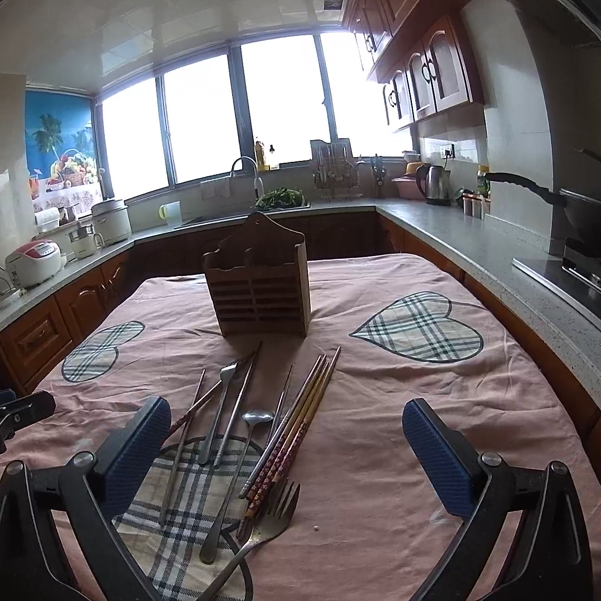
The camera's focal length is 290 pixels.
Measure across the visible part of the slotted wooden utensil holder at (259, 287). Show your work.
Physical span ≈ 19.2 cm
Opposite edges: (251, 214), (259, 334)
Span in pixels = √((259 - 251)² + (334 - 214)²) = 120 px
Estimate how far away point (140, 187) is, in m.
2.079
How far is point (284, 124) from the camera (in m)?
1.799
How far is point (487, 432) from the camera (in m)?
0.205
